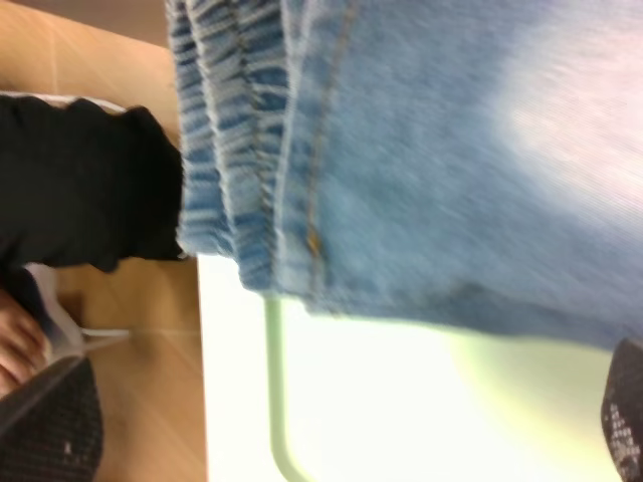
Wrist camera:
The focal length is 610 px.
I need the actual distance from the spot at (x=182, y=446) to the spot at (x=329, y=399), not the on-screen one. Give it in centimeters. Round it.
Looks like 103 centimeters.

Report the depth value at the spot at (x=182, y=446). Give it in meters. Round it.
About 1.24 meters from the camera.

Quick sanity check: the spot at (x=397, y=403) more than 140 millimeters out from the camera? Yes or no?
yes

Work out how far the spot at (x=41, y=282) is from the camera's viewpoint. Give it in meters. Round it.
Looks like 1.14 meters.

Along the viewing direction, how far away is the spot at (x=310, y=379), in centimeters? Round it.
It's about 31 centimeters away.

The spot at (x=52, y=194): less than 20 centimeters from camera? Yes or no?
no

